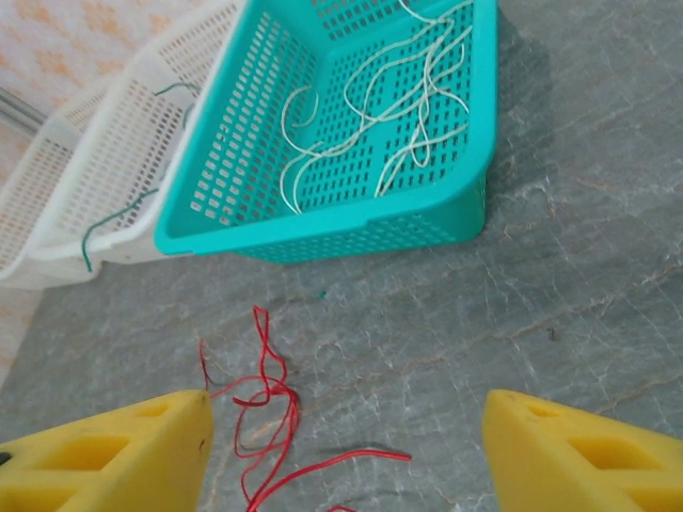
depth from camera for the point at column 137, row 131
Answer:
0.589 metres.
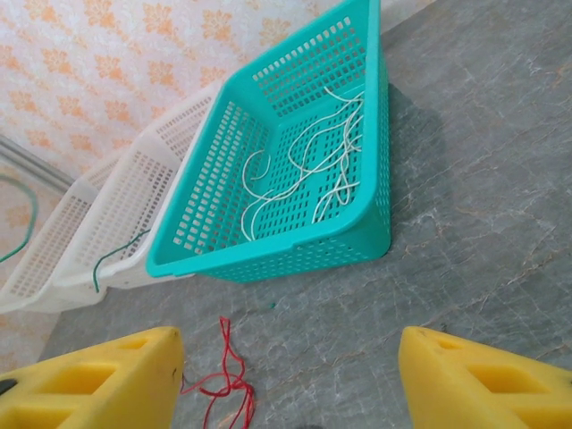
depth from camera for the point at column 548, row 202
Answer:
0.256 metres.
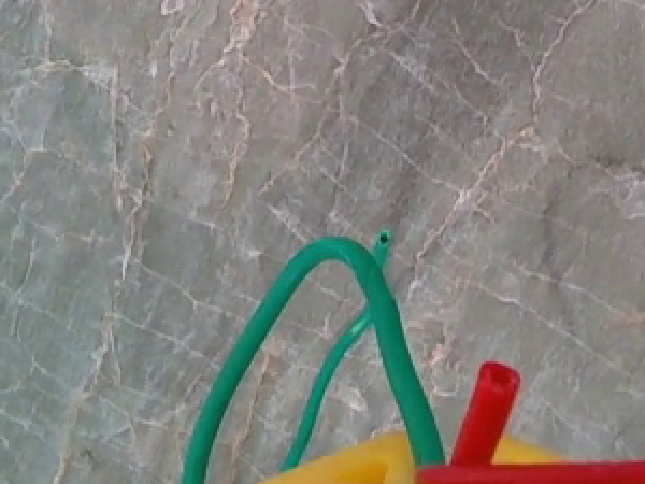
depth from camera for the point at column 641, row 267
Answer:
0.156 metres.
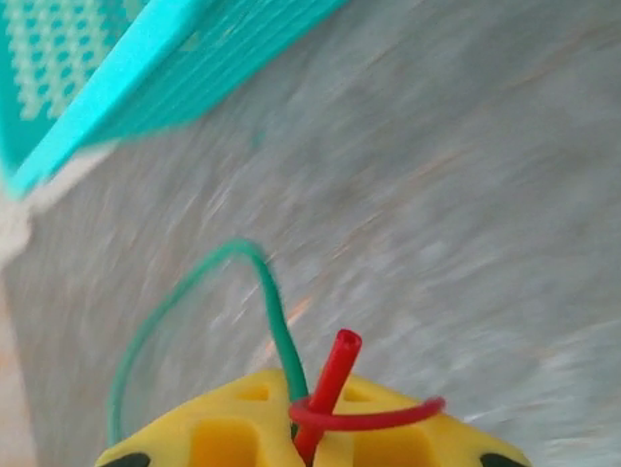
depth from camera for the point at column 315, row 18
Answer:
0.223 metres.
